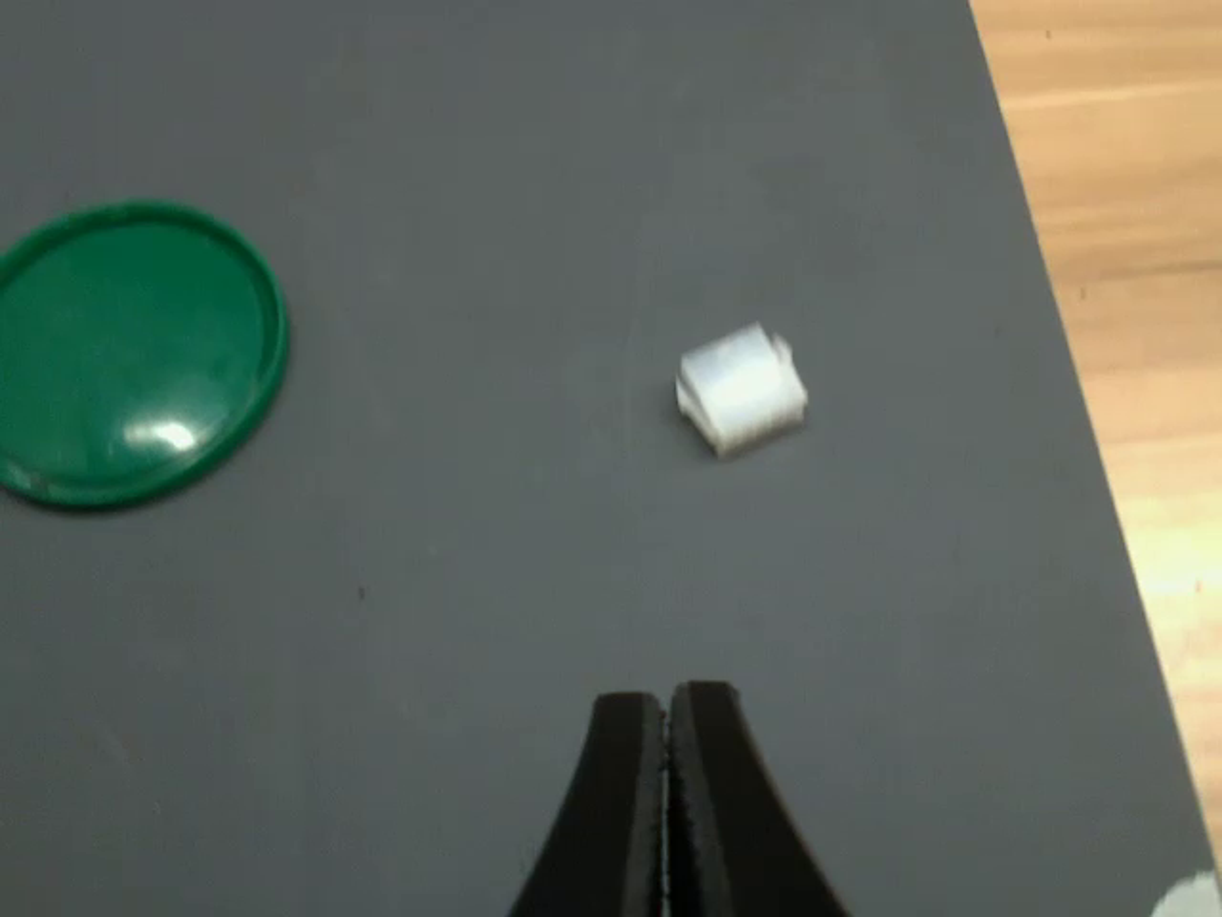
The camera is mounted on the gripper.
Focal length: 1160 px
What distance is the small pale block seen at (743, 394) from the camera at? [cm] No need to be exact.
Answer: 29
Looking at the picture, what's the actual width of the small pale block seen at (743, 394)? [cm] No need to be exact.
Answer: 3
